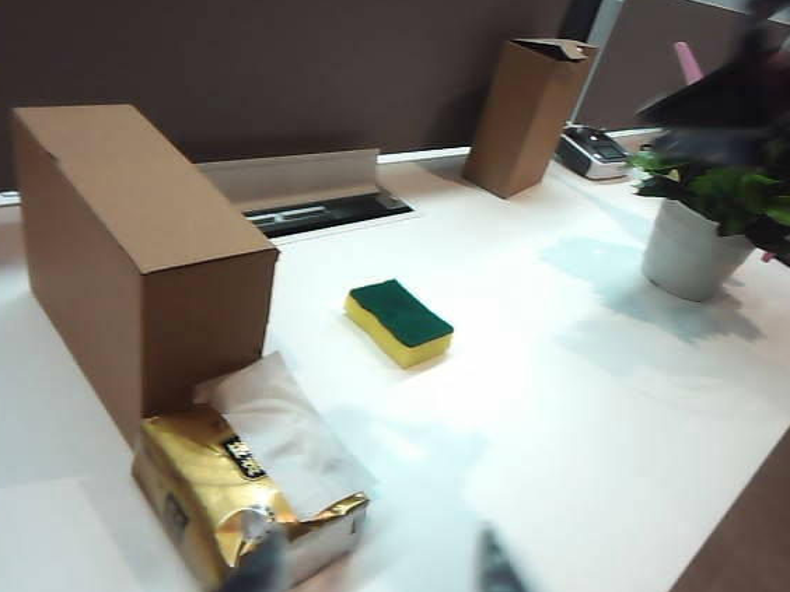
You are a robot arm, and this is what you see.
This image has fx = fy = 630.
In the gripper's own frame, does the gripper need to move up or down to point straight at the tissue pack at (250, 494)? down
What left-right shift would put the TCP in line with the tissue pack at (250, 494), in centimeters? 11.3 to the left
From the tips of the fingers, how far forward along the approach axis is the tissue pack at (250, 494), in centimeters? 22.2
